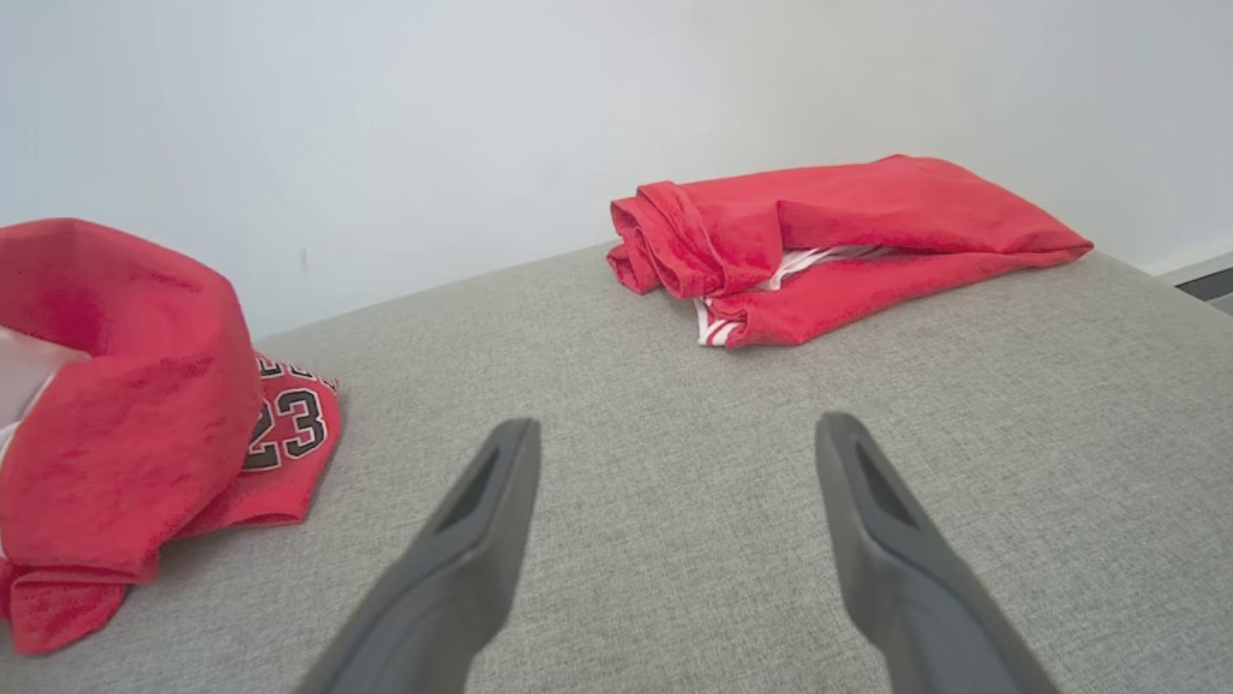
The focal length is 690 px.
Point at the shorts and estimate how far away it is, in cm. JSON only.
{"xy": [52, 421], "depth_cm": 21.8}
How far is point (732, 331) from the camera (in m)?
0.300
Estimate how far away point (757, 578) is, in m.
0.210
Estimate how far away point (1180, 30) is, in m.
0.653
